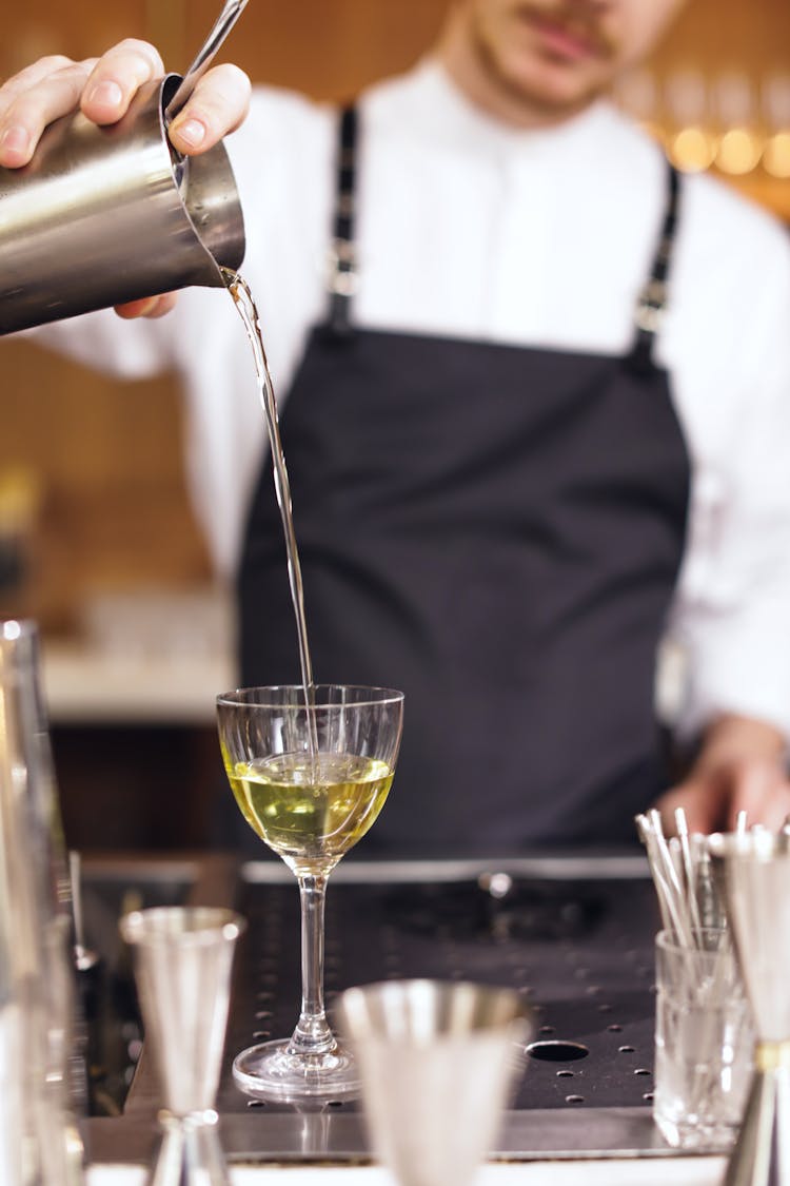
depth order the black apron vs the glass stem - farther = The black apron
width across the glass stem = 0.007 m
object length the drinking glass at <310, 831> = 0.159 m
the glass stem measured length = 0.068 m
